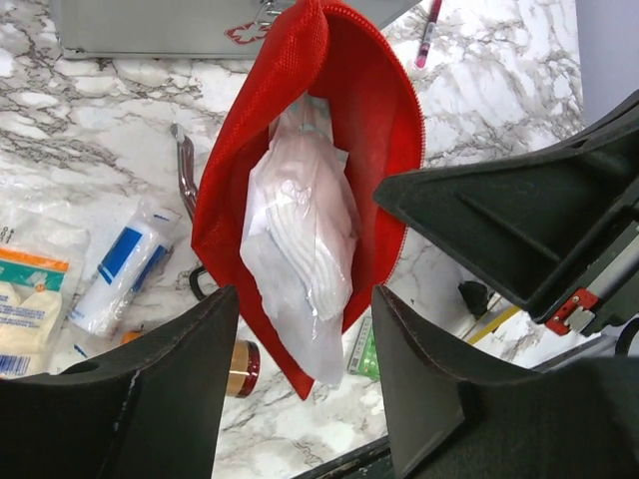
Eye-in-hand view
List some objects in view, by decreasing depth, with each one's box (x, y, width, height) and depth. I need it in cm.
- pink pen: [415, 0, 27, 69]; 47.6 cm
- green package: [348, 316, 31, 64]; 39.2 cm
- rolled bandage package: [69, 200, 111, 138]; 27.7 cm
- clear plastic packet: [0, 206, 89, 173]; 26.5 cm
- metal case: [50, 0, 369, 59]; 24.7 cm
- white plastic bag: [240, 95, 118, 289]; 15.9 cm

